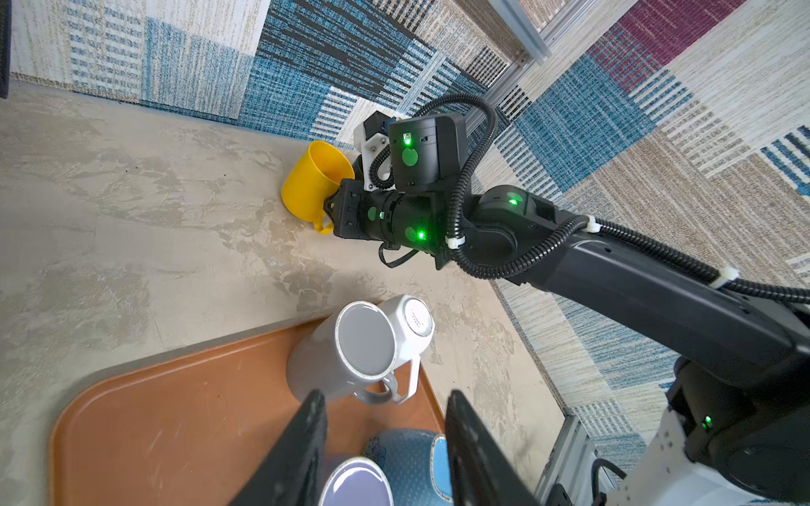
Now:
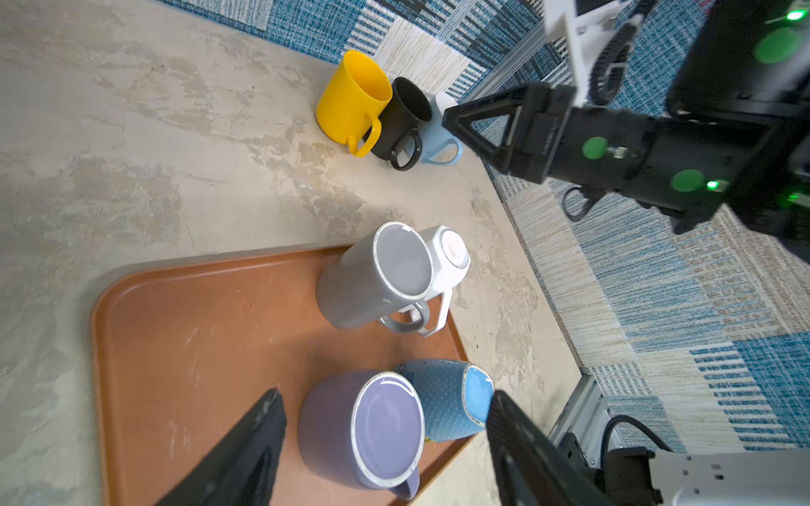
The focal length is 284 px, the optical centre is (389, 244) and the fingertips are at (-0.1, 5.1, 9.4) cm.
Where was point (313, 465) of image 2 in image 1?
out of view
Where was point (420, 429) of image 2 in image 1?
out of view
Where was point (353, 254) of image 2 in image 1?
[323, 331]
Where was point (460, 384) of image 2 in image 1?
[428, 460]
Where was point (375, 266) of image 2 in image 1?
[337, 351]
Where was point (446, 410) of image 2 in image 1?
[416, 488]
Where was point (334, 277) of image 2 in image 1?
[302, 358]
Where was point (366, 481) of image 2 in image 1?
out of view
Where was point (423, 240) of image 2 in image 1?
[385, 315]
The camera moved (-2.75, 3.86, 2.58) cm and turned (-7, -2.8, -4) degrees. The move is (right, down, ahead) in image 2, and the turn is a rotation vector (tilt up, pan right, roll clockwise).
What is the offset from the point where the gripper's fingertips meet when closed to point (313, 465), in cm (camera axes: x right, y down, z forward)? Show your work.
Same point in image 1: out of view, so can't triangulate
Depth ≈ 24.6 cm
Right of the camera ≈ -6.5 cm
Down from the camera ≈ 18.0 cm
From the fingertips = (right, down, depth) − fingertips = (-6.5, 18.0, 24.6) − (-0.1, 5.1, 9.4) = (-6.4, 12.9, 15.2) cm
Between the fingers? no
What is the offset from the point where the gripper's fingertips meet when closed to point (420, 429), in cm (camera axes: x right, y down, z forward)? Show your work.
Same point in image 1: out of view, so can't triangulate
Depth ≈ 24.2 cm
Right of the camera ≈ 2.7 cm
Down from the camera ≈ 14.8 cm
From the fingertips = (right, down, depth) − fingertips = (2.7, 14.8, 24.2) − (-0.1, 5.1, 9.4) = (2.8, 9.7, 14.8) cm
Between the fingers? no
